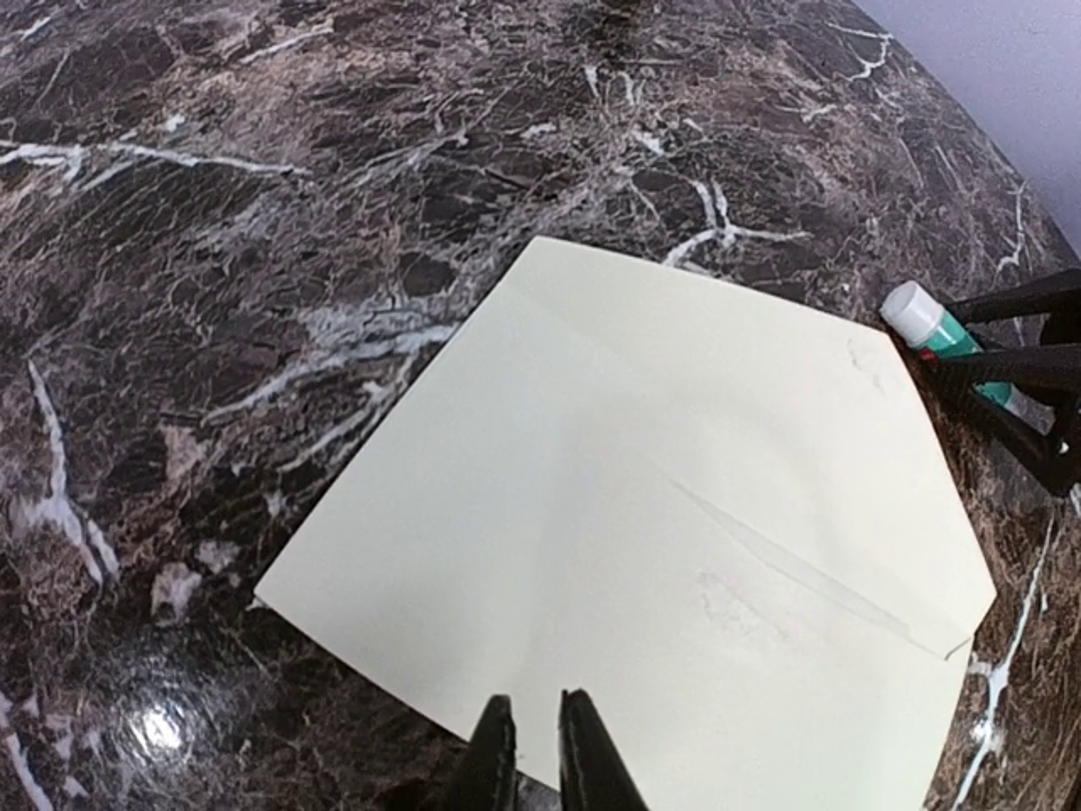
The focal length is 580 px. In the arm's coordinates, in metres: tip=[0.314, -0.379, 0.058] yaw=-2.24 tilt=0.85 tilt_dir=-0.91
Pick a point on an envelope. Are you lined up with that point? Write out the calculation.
Envelope: at (662, 490)
Spot straight below the gripper: (496, 695)
Gap right in the picture ≈ 0.047 m
Gap up in the picture ≈ 0.054 m
Picture right, in the arm's axes = (cos(yaw), sin(yaw)) = (cos(-2.24), sin(-2.24)) = (-0.620, -0.784)
Picture up, in the arm's axes = (-sin(yaw), cos(yaw)) = (0.784, -0.620)
Move = gap right × picture right + gap up × picture up = 0.047 × (-0.620, -0.784) + 0.054 × (0.784, -0.620) = (0.013, -0.070) m
Goal = tip + move = (0.314, -0.379) + (0.013, -0.070) = (0.327, -0.449) m
Distance to move = √(0.013² + (-0.070)²) = 0.071 m
Lined up (within 0.02 m)? 0.071 ≥ 0.02, so no
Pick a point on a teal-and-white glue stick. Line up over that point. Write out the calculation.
Teal-and-white glue stick: at (929, 328)
Spot straight below the gripper: (496, 695)
Gap right in the picture ≈ 0.173 m
Gap up in the picture ≈ 0.116 m
Picture right, in the arm's axes = (cos(yaw), sin(yaw)) = (cos(-2.24), sin(-2.24)) = (-0.620, -0.784)
Picture up, in the arm's axes = (-sin(yaw), cos(yaw)) = (0.784, -0.620)
Move = gap right × picture right + gap up × picture up = 0.173 × (-0.620, -0.784) + 0.116 × (0.784, -0.620) = (-0.016, -0.208) m
Goal = tip + move = (0.314, -0.379) + (-0.016, -0.208) = (0.298, -0.587) m
Distance to move = √((-0.016)² + (-0.208)²) = 0.209 m
Already lined up (within 0.02 m)? 0.209 ≥ 0.02, so no
